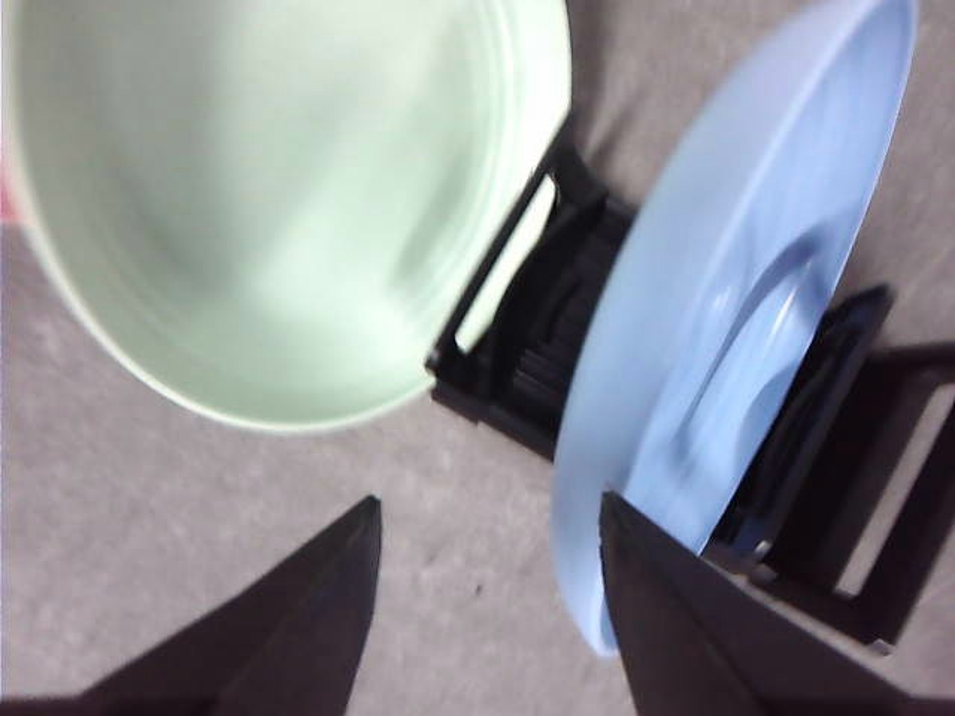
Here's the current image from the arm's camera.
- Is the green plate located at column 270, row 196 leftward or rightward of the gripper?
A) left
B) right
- A) left
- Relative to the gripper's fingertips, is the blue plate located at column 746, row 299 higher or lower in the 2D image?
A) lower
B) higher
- B) higher
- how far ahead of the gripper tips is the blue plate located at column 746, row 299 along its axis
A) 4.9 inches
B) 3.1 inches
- A) 4.9 inches
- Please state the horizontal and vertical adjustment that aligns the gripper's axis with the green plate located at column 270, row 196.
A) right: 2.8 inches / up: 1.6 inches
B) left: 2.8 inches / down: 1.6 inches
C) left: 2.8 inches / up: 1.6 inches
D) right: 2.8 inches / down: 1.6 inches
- C) left: 2.8 inches / up: 1.6 inches
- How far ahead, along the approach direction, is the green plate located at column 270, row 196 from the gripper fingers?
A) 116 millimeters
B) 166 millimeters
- A) 116 millimeters
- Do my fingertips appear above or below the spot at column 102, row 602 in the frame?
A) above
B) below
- A) above
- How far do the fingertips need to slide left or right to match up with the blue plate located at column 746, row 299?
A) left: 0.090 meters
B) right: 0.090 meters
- B) right: 0.090 meters
